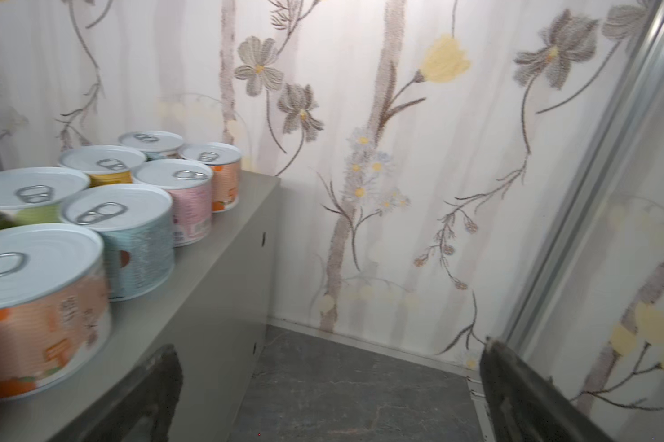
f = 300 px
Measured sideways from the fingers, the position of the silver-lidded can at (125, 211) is 6.3 inches to the left.
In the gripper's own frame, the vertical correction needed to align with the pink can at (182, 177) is 1.7 inches down.
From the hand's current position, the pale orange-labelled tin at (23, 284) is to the left.
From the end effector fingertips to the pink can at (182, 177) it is 10.7 inches.
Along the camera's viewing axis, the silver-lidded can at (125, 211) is 9.5 inches out.
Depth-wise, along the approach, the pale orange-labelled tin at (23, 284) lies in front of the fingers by 2.6 inches.
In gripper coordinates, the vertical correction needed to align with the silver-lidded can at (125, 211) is 1.4 inches down.
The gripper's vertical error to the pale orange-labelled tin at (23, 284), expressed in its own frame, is 1.2 inches down.
